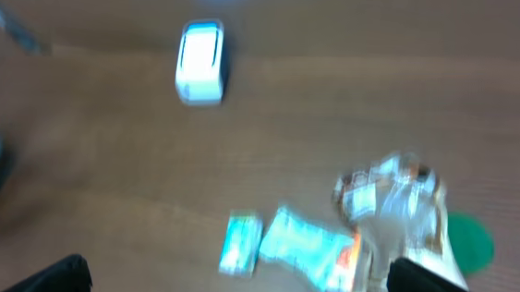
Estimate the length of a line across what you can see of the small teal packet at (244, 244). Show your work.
Real size ≈ 4.9 cm
Edges: (225, 240), (258, 247)
Apparent size = √((258 - 225)² + (247 - 240)²) = 34 px
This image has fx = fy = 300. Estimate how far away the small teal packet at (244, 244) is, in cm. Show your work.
Depth = focal length · real size / apparent size = 300 · 4.9 / 34 = 43.2 cm
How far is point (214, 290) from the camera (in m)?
0.44
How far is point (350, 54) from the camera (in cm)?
59.3
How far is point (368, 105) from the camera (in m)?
0.53
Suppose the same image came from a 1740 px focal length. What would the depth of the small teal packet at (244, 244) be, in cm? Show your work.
Depth = focal length · real size / apparent size = 1740 · 4.9 / 34 = 250.8 cm
